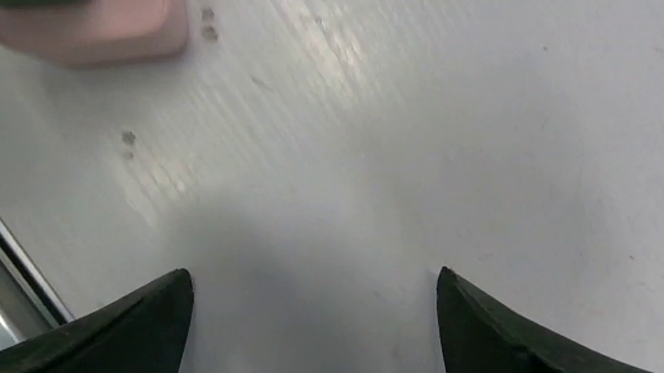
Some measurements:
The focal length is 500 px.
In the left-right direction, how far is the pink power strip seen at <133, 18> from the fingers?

Maybe 4.2 centimetres left.

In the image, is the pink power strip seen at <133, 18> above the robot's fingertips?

Yes.

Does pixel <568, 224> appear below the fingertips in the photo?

No.

